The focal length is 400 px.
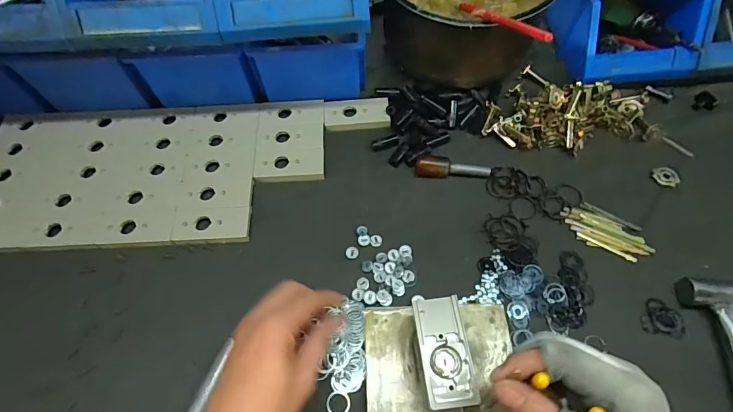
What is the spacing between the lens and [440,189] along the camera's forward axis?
0.524 meters

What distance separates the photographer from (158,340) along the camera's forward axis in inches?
17.92

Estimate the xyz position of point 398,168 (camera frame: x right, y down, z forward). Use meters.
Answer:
(0.043, -0.051, 0.543)

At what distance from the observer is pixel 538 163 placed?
20.94 inches

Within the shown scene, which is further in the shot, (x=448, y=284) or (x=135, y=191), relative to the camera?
(x=135, y=191)

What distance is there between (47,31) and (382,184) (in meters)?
0.404

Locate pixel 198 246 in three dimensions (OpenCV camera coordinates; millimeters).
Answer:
(-207, 50, 494)

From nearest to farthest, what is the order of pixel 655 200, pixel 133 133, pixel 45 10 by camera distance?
pixel 45 10, pixel 655 200, pixel 133 133

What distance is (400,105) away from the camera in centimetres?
56.6

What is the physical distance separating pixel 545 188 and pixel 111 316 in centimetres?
54.3

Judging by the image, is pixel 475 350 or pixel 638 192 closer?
pixel 475 350

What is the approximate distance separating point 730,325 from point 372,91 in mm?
493

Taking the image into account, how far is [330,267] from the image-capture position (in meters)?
0.478

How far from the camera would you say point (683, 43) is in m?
0.551

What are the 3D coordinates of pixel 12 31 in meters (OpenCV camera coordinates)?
(-0.367, -0.181, 0.411)

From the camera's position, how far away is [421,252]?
48.3 centimetres

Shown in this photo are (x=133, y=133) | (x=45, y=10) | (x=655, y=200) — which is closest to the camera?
(x=45, y=10)

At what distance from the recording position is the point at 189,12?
15.83 inches

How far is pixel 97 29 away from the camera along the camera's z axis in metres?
0.405

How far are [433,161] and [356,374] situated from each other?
0.268 metres

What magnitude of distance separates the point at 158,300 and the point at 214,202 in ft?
0.436

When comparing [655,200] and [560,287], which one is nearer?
[560,287]

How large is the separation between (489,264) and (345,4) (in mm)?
323
